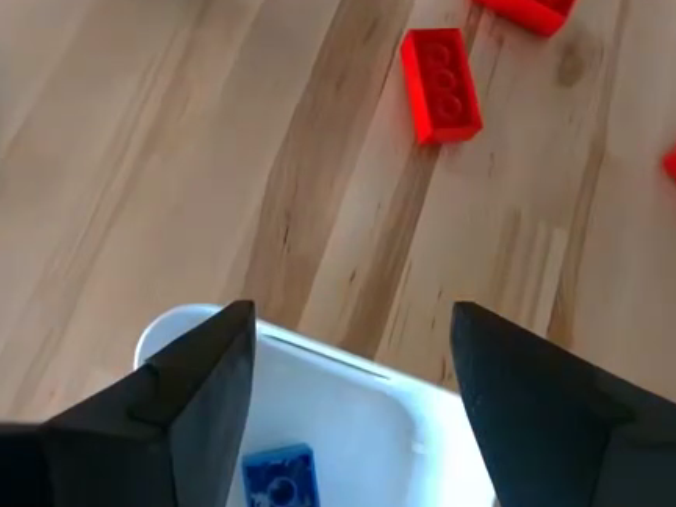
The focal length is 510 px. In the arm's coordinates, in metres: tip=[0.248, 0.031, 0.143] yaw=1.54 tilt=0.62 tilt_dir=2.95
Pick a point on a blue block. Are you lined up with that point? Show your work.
Blue block: pixel (277, 478)
Spot straight below the gripper: (302, 356)
Error right in the picture ~ -0.012 m
Error up in the picture ~ -0.053 m
Picture right, in the arm's axes = (cos(yaw), sin(yaw)) = (cos(1.54), sin(1.54)) = (0.031, 1.000)
Picture up, in the arm's axes = (-sin(yaw), cos(yaw)) = (-1.000, 0.031)
Move = error right * picture right + error up * picture up = -0.012 * (0.031, 1.000) + (-0.053) * (-1.000, 0.031) = (0.053, -0.014) m
New position = tip + move = (0.248, 0.031) + (0.053, -0.014) = (0.301, 0.017) m
Length of the move = sqrt(0.053**2 + (-0.014)**2) = 0.055 m
Lined up (within 0.02 m)? 0.055 >= 0.02, so no
